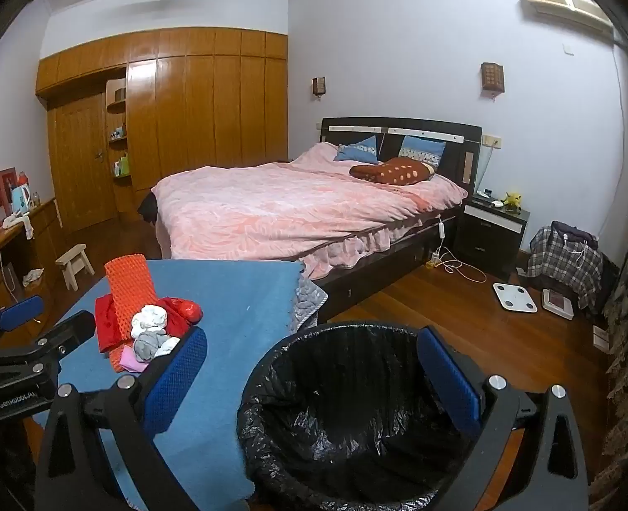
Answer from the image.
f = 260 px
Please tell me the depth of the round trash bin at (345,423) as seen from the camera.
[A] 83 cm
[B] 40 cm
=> B
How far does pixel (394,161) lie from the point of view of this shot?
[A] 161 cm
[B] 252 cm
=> A
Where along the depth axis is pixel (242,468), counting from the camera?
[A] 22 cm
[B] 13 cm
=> A
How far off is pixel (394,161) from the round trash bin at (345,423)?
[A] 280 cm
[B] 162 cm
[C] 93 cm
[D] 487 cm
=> B
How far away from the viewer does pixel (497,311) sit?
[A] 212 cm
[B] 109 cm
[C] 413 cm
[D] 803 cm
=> B
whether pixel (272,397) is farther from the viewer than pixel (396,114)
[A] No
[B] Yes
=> A
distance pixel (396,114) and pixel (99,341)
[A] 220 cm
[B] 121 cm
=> A
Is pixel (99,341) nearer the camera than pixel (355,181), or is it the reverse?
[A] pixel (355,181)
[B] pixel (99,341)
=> B
